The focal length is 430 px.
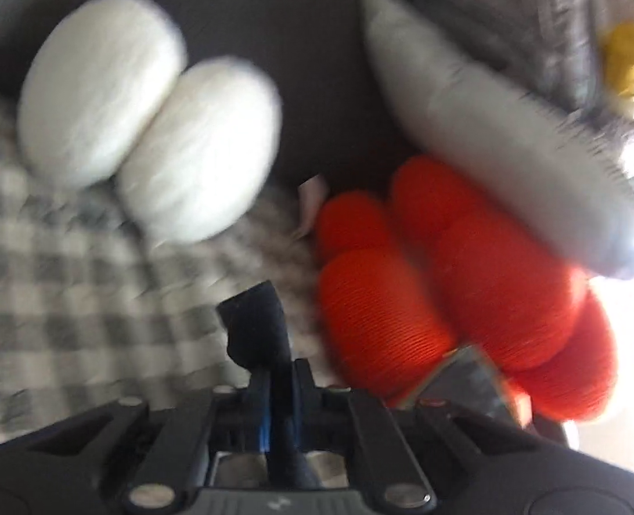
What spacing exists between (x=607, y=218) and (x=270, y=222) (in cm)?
28.3

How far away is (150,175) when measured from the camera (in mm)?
200

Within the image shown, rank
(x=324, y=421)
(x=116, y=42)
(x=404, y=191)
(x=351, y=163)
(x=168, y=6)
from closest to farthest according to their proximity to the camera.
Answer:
1. (x=324, y=421)
2. (x=116, y=42)
3. (x=168, y=6)
4. (x=404, y=191)
5. (x=351, y=163)

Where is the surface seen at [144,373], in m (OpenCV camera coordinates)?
(-0.084, 0.057, 0.198)

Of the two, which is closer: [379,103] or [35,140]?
[35,140]

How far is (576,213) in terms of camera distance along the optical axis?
0.277 metres

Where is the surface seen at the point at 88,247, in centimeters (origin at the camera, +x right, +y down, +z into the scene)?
(-12.2, -0.6, 21.1)

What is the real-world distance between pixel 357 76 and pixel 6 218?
0.329 m

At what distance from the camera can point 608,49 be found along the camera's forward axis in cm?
27.5

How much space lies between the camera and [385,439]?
0.078m

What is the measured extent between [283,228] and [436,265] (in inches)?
5.74

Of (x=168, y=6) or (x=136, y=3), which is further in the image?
(x=168, y=6)

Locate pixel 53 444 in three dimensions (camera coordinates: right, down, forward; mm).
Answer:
(-50, 36, 66)

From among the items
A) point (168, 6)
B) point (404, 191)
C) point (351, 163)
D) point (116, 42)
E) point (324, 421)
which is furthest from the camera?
point (351, 163)

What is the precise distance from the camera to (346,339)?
0.334 m

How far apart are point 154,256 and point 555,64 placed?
0.350 metres

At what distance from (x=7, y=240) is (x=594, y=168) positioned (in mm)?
374

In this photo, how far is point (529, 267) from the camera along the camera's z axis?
0.308 m

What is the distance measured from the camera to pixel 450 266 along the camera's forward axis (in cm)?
33.4

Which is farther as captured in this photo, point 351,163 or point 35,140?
point 351,163

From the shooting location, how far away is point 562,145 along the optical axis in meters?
0.285

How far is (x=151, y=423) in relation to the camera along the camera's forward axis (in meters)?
0.085

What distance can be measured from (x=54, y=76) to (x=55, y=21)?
0.221 feet
